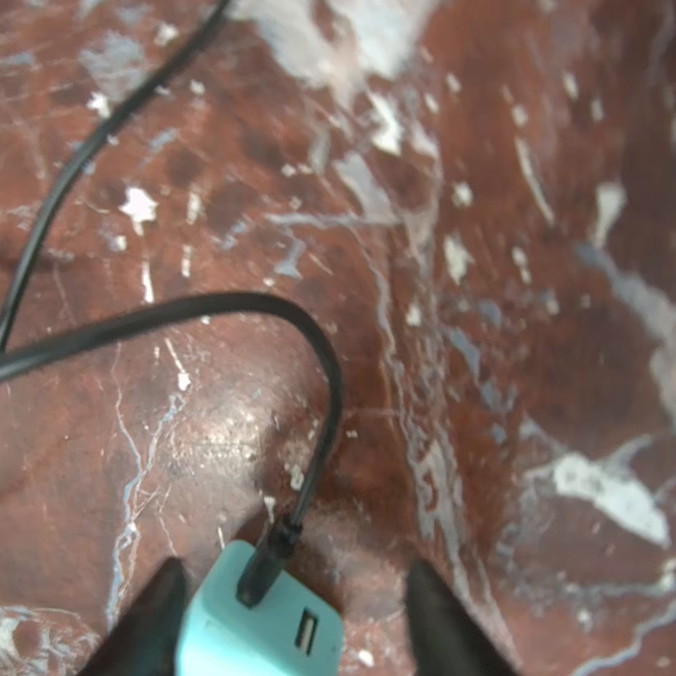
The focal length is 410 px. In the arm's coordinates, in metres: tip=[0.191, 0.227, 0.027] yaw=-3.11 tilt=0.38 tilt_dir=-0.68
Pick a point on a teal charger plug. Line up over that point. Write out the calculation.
Teal charger plug: pixel (260, 629)
Going straight down, the gripper lands at: (315, 521)
Gap right in the image ≈ -0.008 m
Gap up in the image ≈ -0.016 m
Image right, in the arm's axes = (cos(yaw), sin(yaw)) = (cos(-3.11), sin(-3.11)) = (-1.000, -0.032)
Image up, in the arm's axes = (-sin(yaw), cos(yaw)) = (0.032, -1.000)
Move = gap right * image right + gap up * image up = -0.008 * (-1.000, -0.032) + (-0.016) * (0.032, -1.000) = (0.007, 0.016) m
Target = tip + move = (0.191, 0.227) + (0.007, 0.016) = (0.198, 0.243) m
Length of the move = sqrt(0.007^2 + 0.016^2) = 0.017 m
Lined up already (within 0.02 m)? 0.017 < 0.02, so yes
